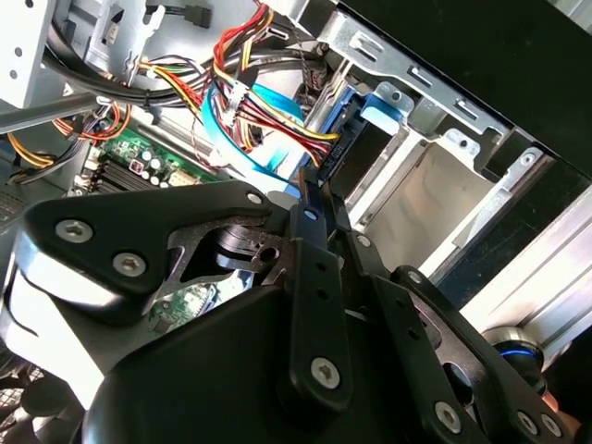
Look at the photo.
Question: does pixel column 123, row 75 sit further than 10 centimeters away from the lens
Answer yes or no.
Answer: Yes

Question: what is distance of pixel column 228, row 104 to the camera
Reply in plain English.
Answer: Along the camera's viewing axis, pixel column 228, row 104 is 6.1 inches out.

